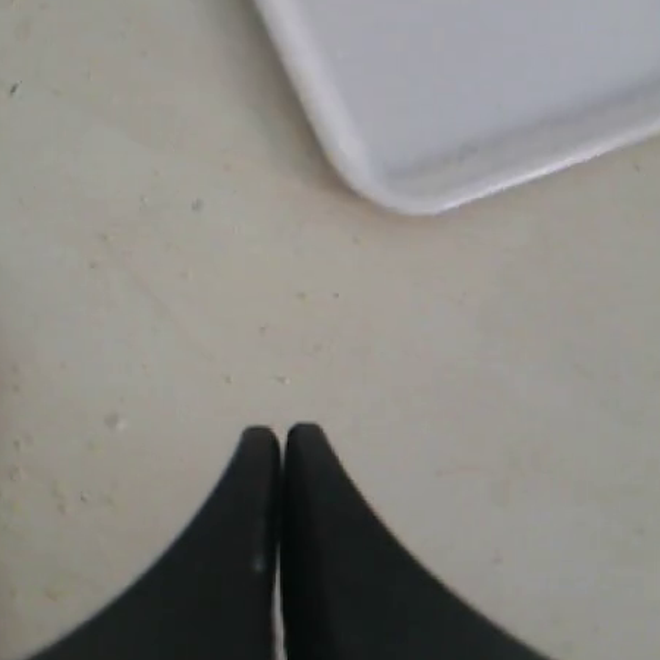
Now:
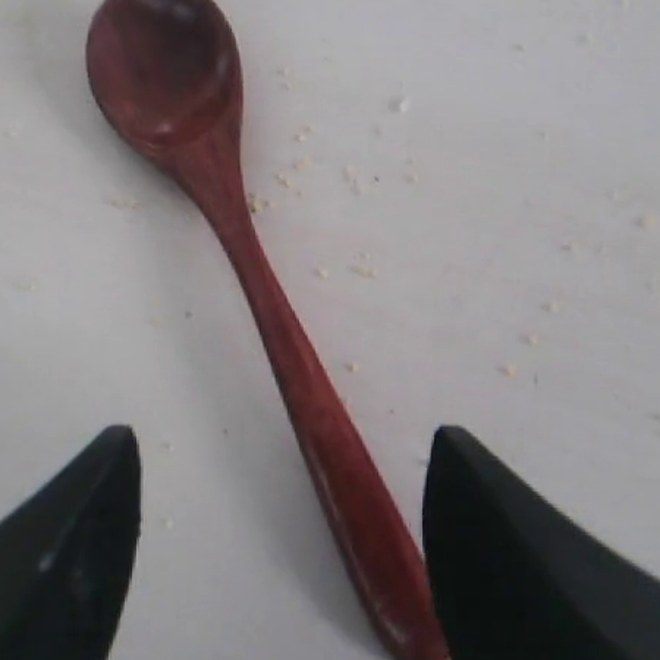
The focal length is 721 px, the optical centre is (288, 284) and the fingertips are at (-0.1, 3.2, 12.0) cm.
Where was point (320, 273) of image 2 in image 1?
[15, 591]
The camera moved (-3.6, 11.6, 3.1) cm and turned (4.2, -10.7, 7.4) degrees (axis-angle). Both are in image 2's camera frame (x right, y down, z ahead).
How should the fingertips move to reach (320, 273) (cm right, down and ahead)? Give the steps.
In image 1: (15, 591)
Lens distortion: small
With the camera's turn undone = (15, 591) rotated by (-4.2, 10.7, -7.4) degrees = (197, 663)
Disparity in y = 663 - 273 = 390 px
Pixels from centre = 663 - 284 = 379 px
Depth = (focal length × move down - pixels from centre × move ahead) / disparity = (721 × 11.6 - 379 × 3.1) / 390 = (8363.6 - 1174.9) / 390 = 7188.7 / 390 = 18.4 cm
Right of the camera = (x - centre x) × depth / focal length = (320 - 288) × 18.4 / 721 = 0.8 cm
Down from the camera = (y - centre y) × depth / focal length = (273 - 284) × 18.4 / 721 = -0.3 cm
From the fingertips = (right, down, depth) - fingertips = (0.8, -0.3, 18.4) - (-0.1, 3.2, 12.0) = (0.9, -3.5, 6.4) cm
If I closed now, would that point be between the fingertips? no
